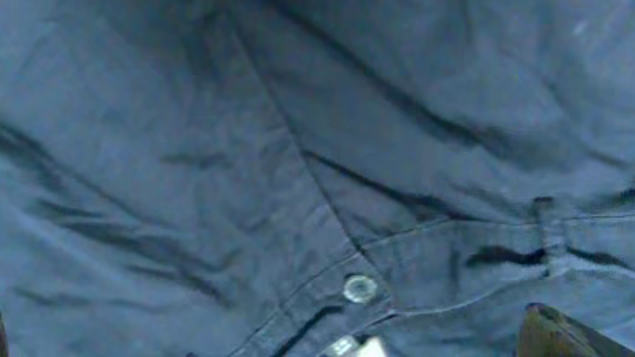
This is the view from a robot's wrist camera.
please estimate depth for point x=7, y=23 26.4cm
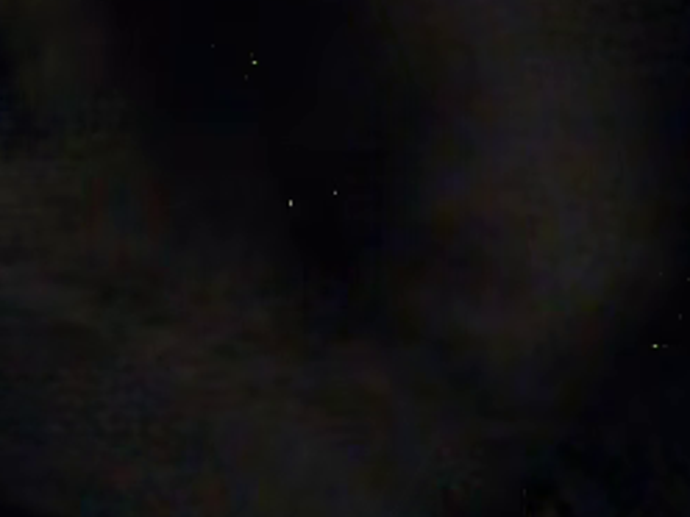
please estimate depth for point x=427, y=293 9.1cm
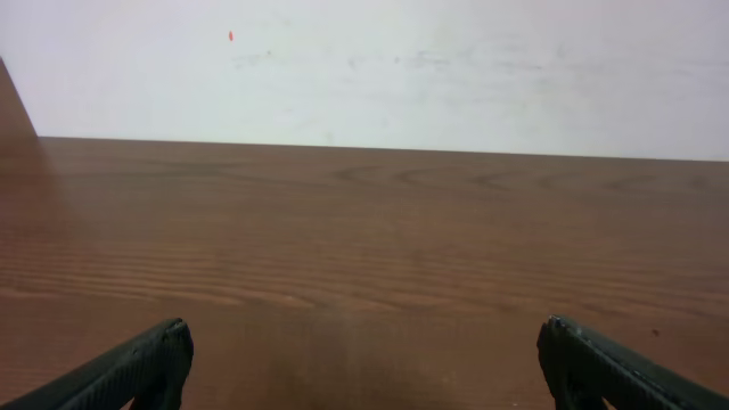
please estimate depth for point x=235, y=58 55.8cm
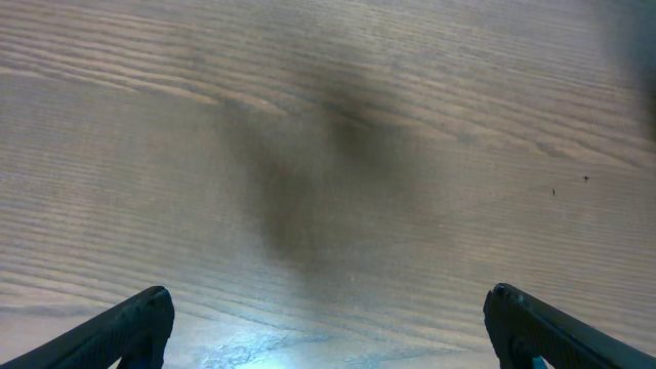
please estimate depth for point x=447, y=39 34.7cm
